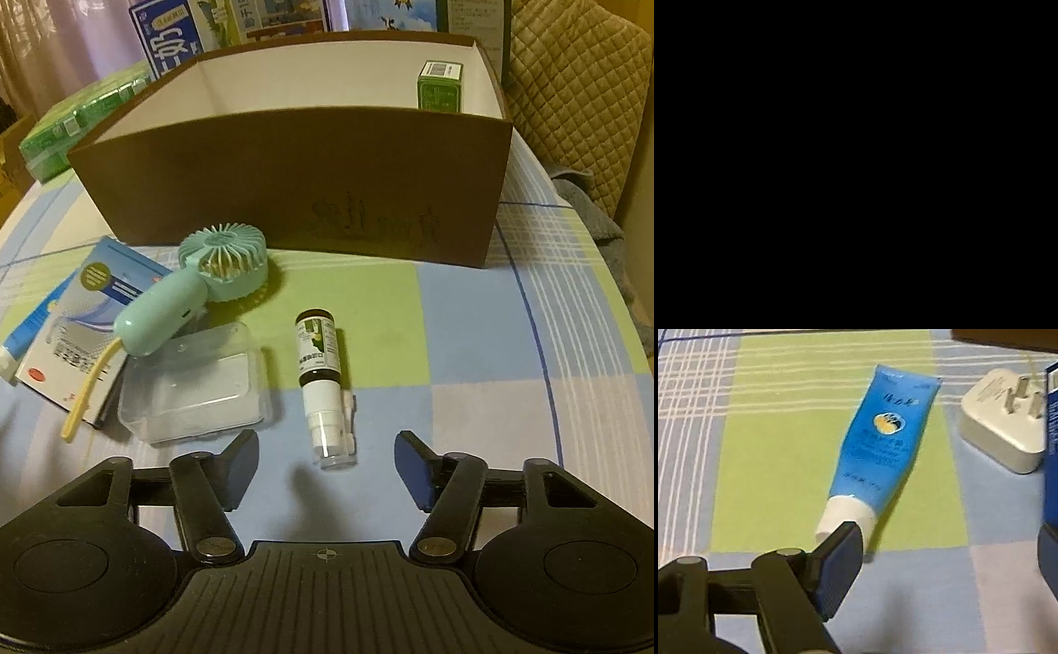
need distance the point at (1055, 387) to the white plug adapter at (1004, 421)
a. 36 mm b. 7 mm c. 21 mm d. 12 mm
a. 36 mm
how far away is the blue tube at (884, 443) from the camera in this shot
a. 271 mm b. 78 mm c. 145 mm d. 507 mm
a. 271 mm
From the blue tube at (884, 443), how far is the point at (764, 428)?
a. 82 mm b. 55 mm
a. 82 mm
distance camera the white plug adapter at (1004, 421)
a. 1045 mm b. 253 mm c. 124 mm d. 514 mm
b. 253 mm
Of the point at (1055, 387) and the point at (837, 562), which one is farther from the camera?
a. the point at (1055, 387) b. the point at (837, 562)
a. the point at (1055, 387)
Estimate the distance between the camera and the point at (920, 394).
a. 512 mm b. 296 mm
b. 296 mm
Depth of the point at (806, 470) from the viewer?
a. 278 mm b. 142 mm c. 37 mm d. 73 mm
a. 278 mm
